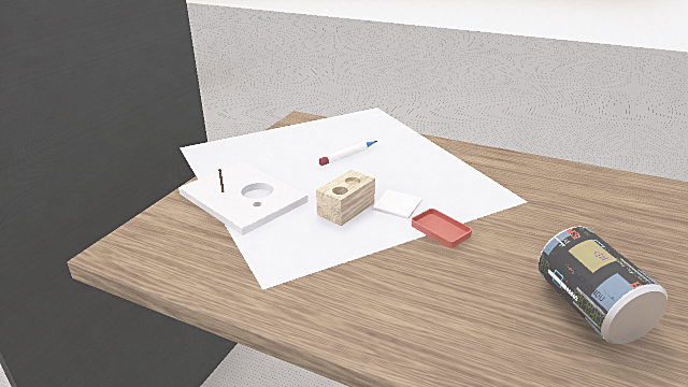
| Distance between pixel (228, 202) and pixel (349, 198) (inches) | 6.9 in |
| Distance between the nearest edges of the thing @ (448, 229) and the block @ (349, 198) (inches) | 2.8 in |
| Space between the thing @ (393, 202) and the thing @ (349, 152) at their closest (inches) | 5.0 in |
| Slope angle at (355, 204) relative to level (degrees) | 90° |
